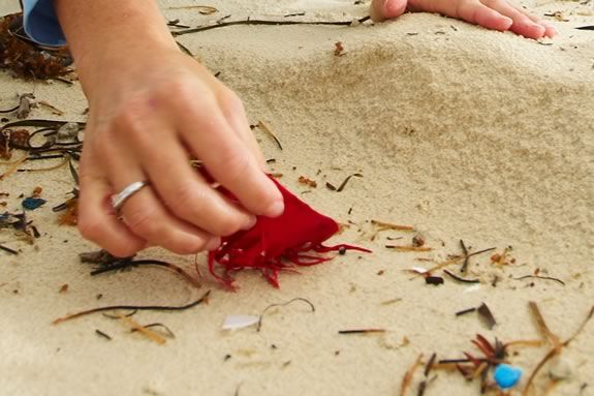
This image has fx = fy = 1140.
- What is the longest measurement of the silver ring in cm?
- 2.1 cm
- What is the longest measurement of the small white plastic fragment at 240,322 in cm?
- 1.9 cm
